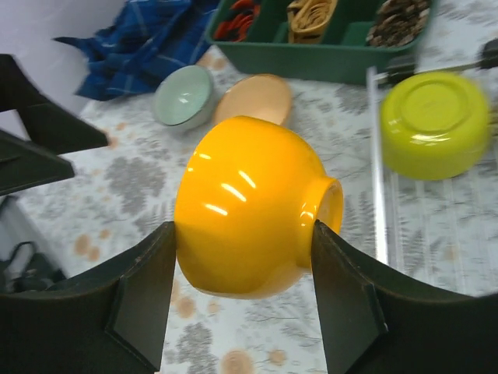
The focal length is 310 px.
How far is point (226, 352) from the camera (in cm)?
37.7
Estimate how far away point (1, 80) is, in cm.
27.8
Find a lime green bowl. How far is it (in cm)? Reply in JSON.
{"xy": [436, 125], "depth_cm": 27.3}
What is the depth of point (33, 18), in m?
0.580
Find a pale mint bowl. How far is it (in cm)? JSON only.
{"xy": [186, 96], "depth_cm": 51.8}
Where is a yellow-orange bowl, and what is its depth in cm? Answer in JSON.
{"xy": [245, 206], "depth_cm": 13.6}
